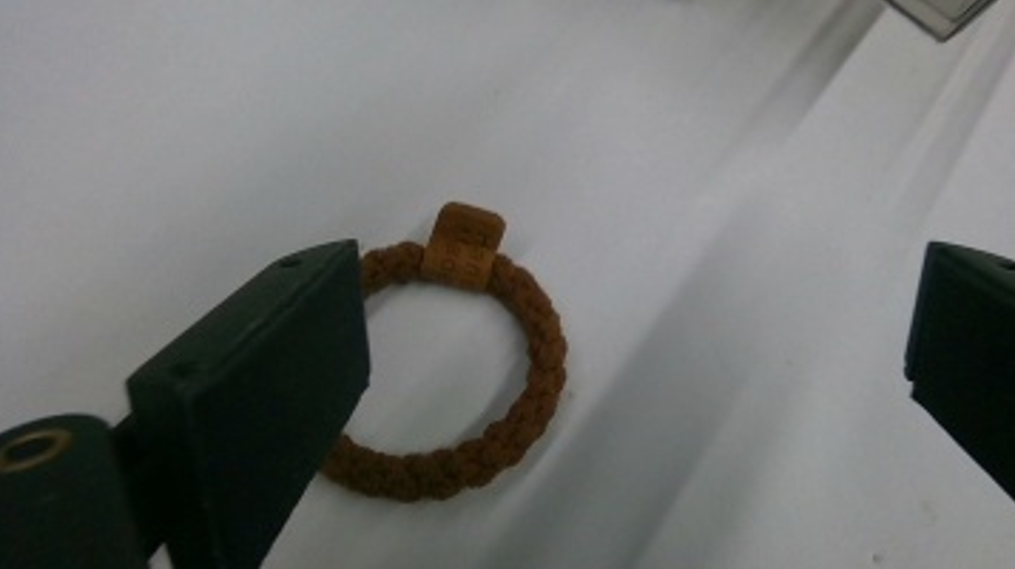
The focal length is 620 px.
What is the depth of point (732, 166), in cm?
16.3
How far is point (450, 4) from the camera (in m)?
0.167
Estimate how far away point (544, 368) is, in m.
0.127
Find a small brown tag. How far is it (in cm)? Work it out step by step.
Position in the image: (467, 234)
Opposite edges: (450, 282), (474, 209)
Apparent size = √((474 - 450)² + (282 - 209)²) = 77 px
Real size ≈ 1.6 cm
Distance = focal length · real size / apparent size = 620 · 1.6 / 77 = 12.9 cm
